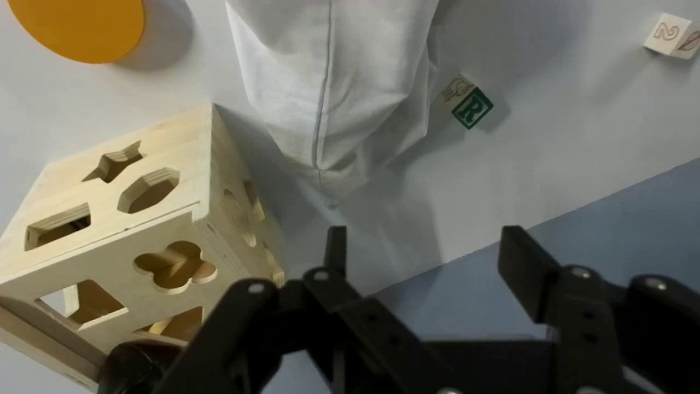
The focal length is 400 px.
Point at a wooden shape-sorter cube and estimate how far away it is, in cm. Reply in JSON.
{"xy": [181, 142], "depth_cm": 27.9}
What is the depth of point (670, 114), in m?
0.431
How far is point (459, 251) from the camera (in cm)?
50.1
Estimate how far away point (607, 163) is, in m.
0.458
